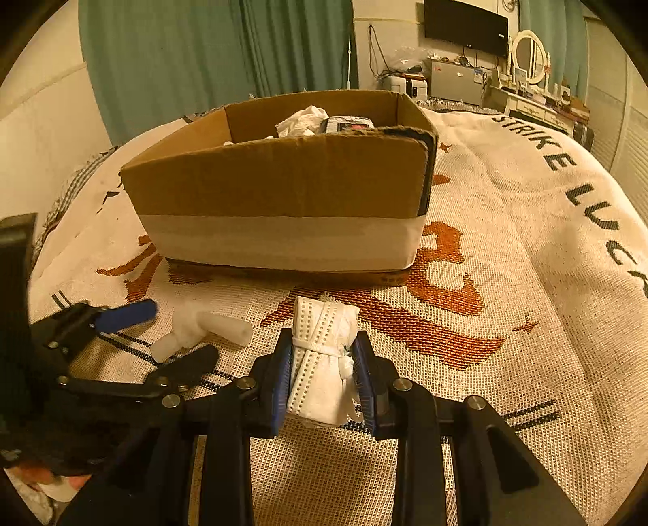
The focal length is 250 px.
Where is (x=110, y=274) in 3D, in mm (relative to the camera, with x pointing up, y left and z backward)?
(-3, 251, -215)

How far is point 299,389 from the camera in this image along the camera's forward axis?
0.284 feet

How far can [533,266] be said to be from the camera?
0.518 ft

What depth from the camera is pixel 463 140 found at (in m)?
0.30

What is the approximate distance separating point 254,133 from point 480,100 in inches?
73.28

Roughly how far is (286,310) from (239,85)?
208.4 centimetres

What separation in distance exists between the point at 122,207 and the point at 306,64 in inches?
80.93

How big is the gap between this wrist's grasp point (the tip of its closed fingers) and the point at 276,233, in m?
0.07

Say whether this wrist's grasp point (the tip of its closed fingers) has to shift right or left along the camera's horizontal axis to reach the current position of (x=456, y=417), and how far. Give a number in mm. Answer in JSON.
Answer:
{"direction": "right", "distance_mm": 41}

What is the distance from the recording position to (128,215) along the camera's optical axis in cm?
29.1

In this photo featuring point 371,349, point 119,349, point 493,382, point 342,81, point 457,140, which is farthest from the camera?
point 342,81

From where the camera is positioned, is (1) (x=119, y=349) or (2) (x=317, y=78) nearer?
(1) (x=119, y=349)

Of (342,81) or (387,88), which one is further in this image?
(342,81)

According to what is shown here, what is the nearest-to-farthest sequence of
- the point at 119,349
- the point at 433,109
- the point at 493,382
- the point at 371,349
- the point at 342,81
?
the point at 371,349, the point at 493,382, the point at 119,349, the point at 433,109, the point at 342,81

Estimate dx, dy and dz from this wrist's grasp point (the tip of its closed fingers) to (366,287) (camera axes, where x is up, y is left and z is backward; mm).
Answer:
(25, -29, -44)

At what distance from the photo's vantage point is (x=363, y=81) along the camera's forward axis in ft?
5.16

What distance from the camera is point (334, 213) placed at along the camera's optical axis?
0.13 m

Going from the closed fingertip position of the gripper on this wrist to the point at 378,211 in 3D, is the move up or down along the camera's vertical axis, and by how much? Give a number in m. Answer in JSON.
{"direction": "up", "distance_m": 0.068}

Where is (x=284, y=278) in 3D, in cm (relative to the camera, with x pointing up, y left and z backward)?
(-0.5, 2.8, -18.1)

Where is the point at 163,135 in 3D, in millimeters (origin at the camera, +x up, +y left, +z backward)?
(360, 422, -486)

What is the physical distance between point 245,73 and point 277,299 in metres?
2.23

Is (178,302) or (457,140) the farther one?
(457,140)

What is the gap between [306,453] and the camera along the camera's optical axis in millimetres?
108

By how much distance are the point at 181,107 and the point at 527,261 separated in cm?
158.7

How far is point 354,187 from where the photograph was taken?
0.382ft

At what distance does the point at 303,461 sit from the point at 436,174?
1.006ft

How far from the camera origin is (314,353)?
9.2cm
